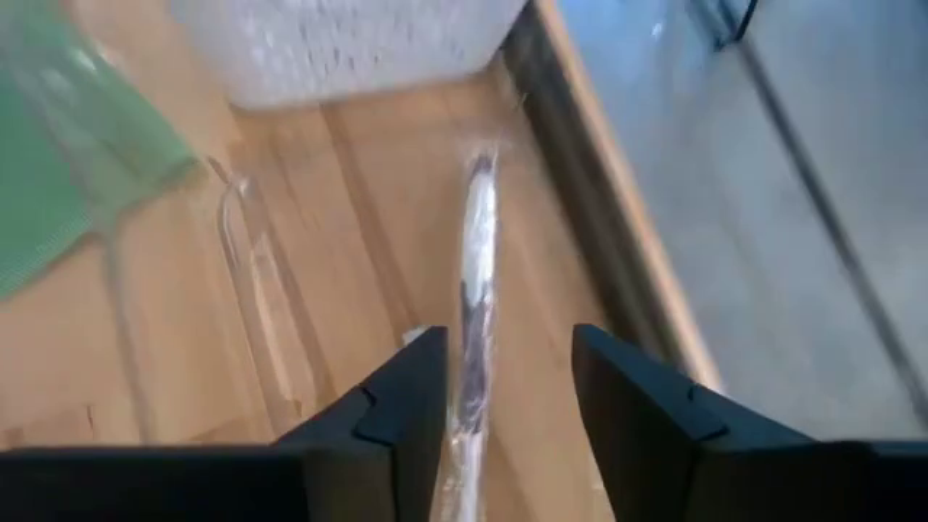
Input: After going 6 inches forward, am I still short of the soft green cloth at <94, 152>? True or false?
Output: False
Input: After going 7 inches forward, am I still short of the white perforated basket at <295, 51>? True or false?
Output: False
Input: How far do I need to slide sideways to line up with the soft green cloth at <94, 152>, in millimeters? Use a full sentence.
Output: The TCP must translate sideways to align with the soft green cloth at <94, 152>, by 154 millimeters to the left.
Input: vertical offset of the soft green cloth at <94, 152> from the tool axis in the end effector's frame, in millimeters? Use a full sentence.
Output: The up/down offset of the soft green cloth at <94, 152> from the tool axis, in the gripper's own frame, is 32 millimeters up.
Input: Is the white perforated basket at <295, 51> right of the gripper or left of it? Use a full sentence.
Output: In this image, the white perforated basket at <295, 51> sits on the gripper's left.
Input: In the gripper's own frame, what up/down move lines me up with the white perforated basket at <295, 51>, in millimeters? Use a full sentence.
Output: The TCP, moving up or down in the gripper's own frame to center on the white perforated basket at <295, 51>, needs to go 67 millimeters up.
